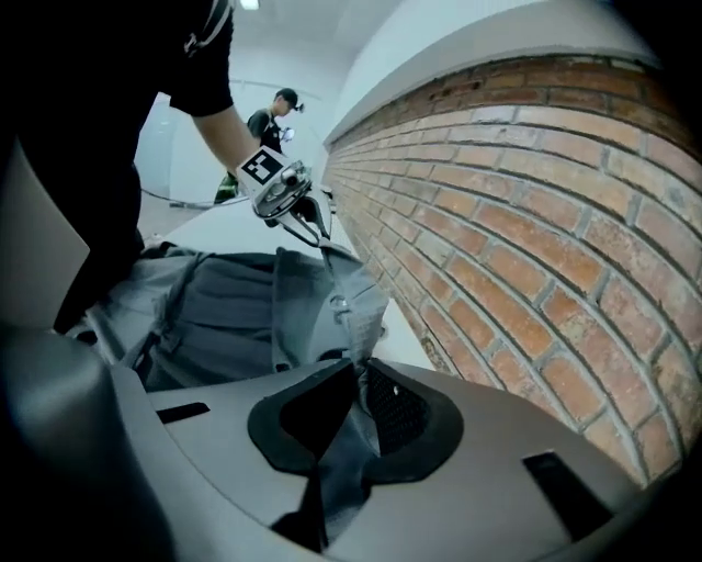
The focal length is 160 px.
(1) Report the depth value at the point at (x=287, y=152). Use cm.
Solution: Around 203 centimeters.
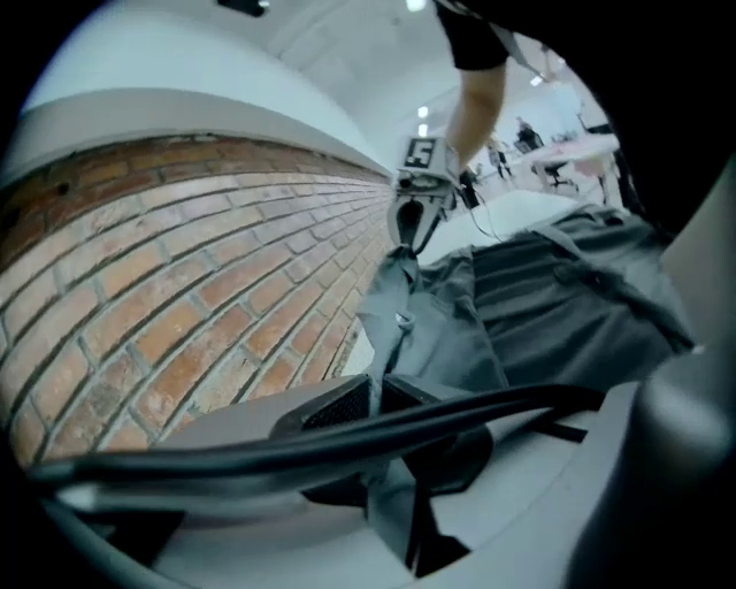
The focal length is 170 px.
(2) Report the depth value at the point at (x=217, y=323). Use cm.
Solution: Around 22 centimeters.
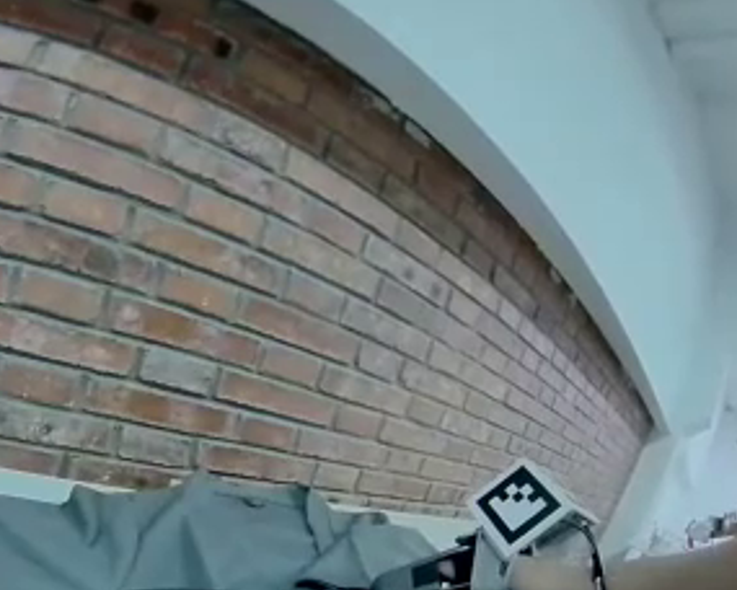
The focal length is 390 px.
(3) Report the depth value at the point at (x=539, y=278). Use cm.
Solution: Around 110 centimeters.
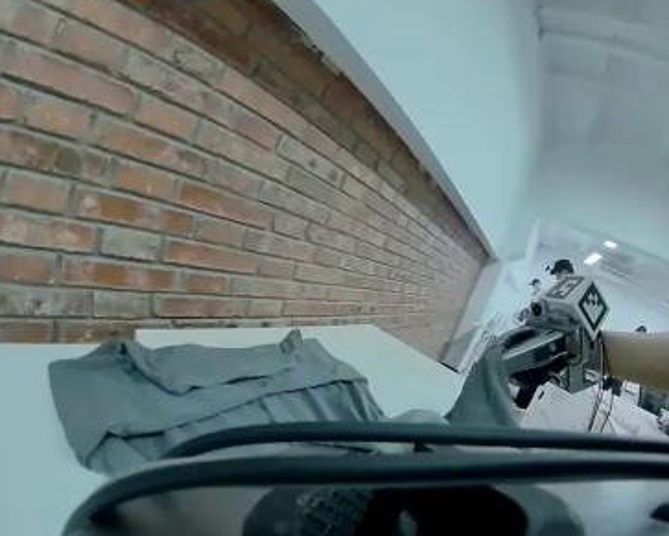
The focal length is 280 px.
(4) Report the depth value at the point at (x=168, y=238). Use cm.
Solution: Around 55 centimeters.
